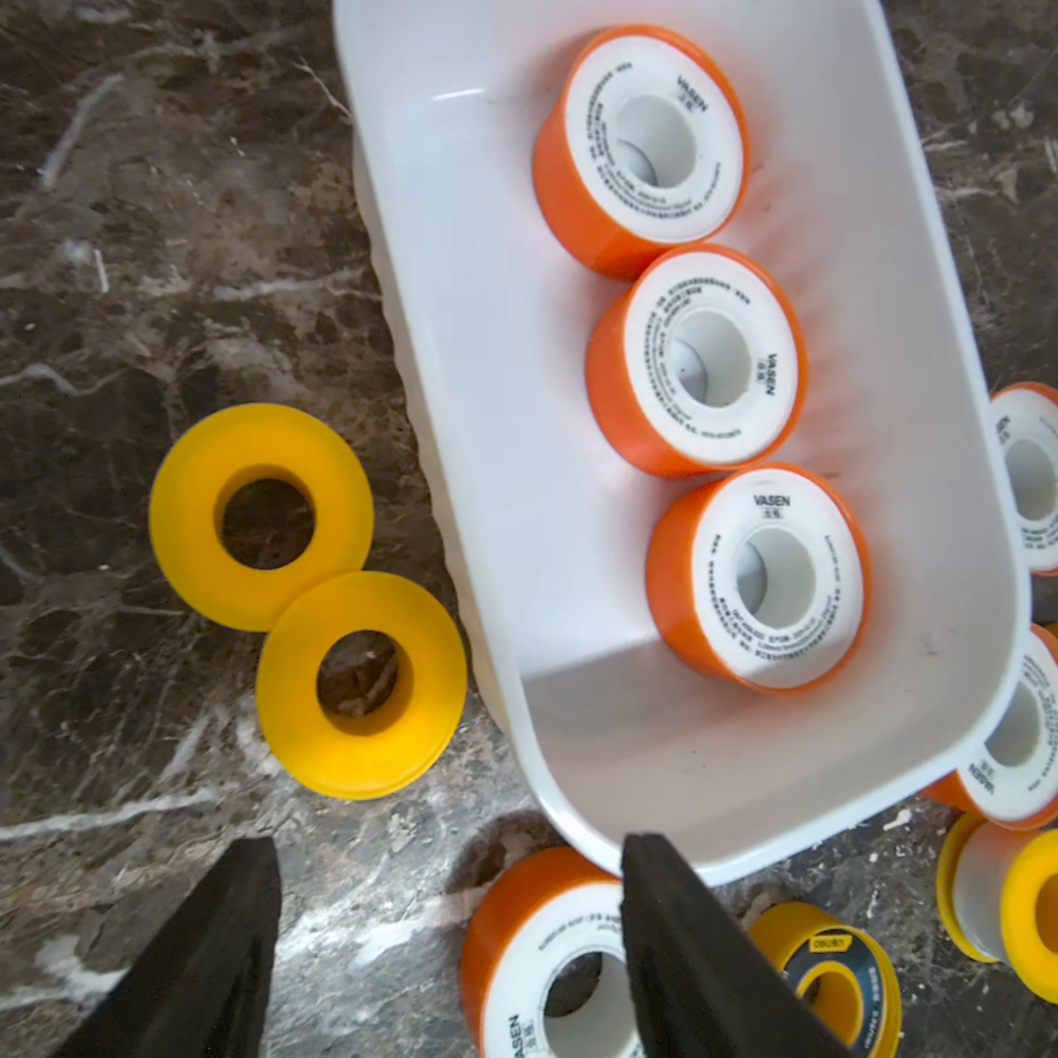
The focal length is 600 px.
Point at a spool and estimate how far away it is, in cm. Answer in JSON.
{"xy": [643, 163], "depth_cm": 21.2}
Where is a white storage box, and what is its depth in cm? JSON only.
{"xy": [649, 747], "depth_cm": 19.6}
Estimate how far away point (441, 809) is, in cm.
19.1
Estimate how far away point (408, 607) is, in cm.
16.7
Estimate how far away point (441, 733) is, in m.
0.17
